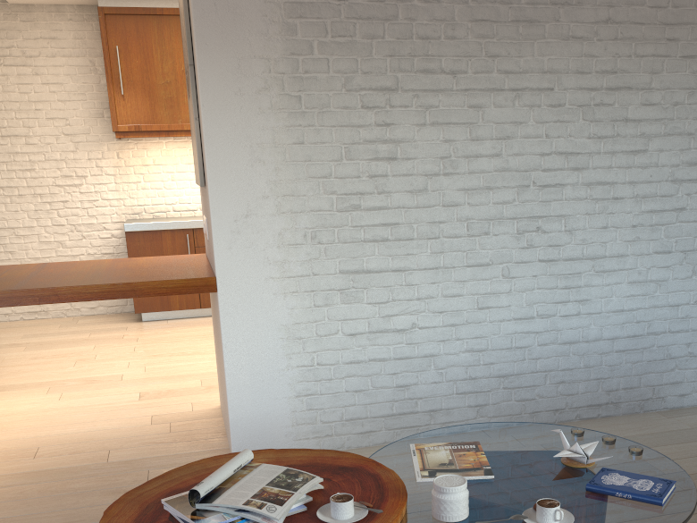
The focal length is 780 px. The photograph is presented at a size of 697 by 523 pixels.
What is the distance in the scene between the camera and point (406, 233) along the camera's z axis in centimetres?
380

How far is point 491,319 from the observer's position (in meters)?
3.95

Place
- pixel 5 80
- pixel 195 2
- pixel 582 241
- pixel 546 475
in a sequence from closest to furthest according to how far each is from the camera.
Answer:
1. pixel 546 475
2. pixel 195 2
3. pixel 582 241
4. pixel 5 80

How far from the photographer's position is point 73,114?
766 centimetres

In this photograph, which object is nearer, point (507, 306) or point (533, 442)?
point (533, 442)

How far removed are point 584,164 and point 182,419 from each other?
2600 millimetres

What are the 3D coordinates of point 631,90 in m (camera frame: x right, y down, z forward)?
(1.40, -0.83, 3.97)

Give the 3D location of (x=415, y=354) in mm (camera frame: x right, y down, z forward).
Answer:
(334, 465, 3886)

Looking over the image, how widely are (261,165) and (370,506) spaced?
74.7 inches

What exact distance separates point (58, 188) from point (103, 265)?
382 centimetres

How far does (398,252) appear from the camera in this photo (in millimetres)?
3808

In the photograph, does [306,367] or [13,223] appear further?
[13,223]

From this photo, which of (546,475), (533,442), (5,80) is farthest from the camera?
(5,80)

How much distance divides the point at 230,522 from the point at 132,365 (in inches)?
156

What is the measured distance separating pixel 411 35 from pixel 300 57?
0.52 metres

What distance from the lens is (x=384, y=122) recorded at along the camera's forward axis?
12.2 ft

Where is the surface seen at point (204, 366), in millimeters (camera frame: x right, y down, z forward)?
(-1051, 763, 5686)

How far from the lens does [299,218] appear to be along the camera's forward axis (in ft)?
12.1

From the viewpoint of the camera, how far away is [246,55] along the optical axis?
3.56 m

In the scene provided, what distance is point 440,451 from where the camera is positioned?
104 inches

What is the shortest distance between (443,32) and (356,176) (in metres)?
0.75

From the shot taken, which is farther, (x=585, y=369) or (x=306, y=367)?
(x=585, y=369)

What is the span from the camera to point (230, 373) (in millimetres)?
3695
